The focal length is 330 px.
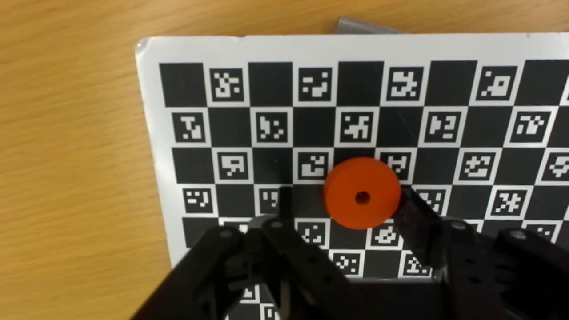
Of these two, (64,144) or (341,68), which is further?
(64,144)

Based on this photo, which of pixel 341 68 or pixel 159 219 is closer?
pixel 341 68

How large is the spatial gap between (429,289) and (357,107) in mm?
84

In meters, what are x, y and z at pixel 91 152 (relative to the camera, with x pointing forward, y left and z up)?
(0.179, 0.107, 0.005)

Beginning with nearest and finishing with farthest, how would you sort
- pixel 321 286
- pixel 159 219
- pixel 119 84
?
pixel 321 286, pixel 119 84, pixel 159 219

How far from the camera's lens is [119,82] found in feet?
0.549

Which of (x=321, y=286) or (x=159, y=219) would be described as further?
(x=159, y=219)

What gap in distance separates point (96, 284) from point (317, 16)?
0.678ft

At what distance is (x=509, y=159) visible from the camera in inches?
6.20

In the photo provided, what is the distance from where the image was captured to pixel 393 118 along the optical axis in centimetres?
15.2

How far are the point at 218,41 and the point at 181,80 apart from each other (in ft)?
0.081

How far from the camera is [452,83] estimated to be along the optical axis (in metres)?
0.145

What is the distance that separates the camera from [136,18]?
15.8 centimetres

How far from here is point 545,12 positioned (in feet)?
0.496

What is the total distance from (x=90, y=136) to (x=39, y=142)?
2.9cm

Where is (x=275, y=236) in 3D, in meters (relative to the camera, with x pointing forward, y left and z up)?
(0.116, 0.004, -0.026)

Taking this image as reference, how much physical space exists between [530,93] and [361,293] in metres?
0.125

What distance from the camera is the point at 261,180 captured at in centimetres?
16.7

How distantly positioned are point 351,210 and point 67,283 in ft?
0.608

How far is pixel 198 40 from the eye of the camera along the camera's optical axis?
0.141 meters

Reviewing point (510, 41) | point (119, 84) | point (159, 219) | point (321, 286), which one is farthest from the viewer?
point (159, 219)

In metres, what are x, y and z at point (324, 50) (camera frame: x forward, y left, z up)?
(0.141, -0.017, 0.049)

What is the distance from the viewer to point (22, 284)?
0.209m
